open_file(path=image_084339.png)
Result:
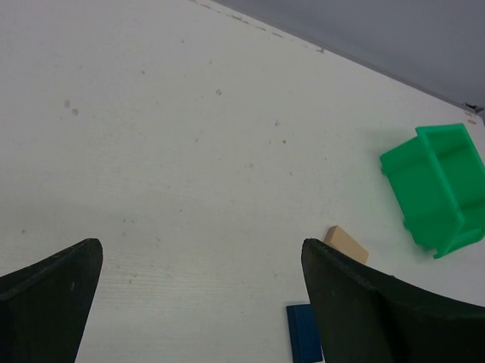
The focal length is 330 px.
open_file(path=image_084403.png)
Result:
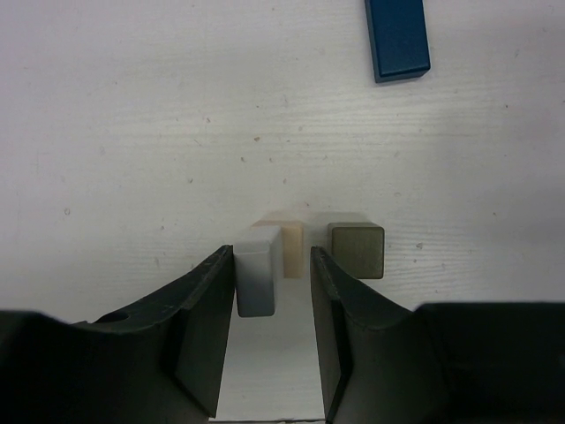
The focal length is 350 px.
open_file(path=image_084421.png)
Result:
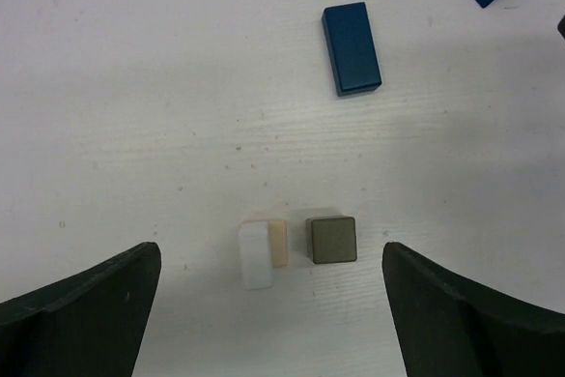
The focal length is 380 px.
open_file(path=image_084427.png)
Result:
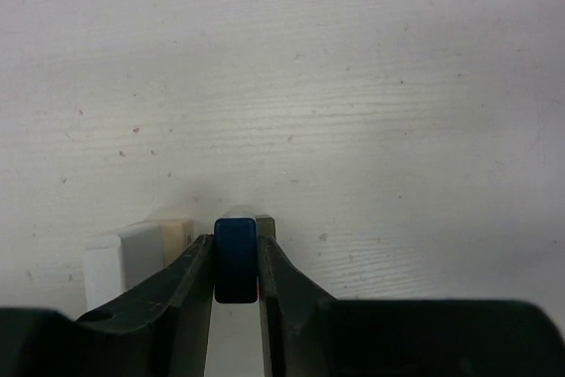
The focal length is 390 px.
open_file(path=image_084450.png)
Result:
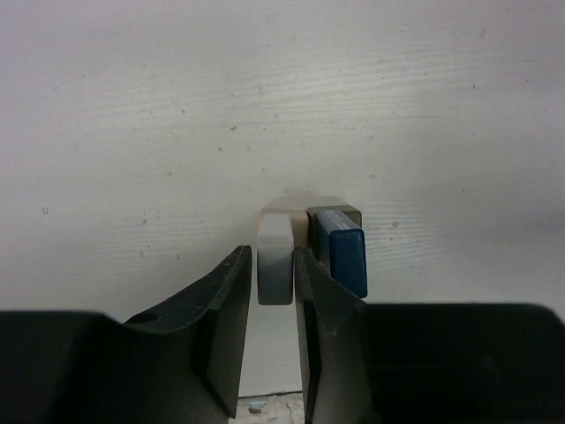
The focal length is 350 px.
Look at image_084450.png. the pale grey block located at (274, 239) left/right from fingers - right: 0.1 inches
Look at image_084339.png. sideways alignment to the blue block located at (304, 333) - right: 4.0 inches
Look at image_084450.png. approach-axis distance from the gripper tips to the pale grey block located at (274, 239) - 0.4 inches
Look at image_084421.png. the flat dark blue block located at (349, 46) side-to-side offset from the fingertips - right: 2.1 inches
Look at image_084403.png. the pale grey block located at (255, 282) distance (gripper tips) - 0.6 inches
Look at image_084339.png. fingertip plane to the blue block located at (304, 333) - 2.1 inches
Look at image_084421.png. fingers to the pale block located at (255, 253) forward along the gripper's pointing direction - 1.1 inches
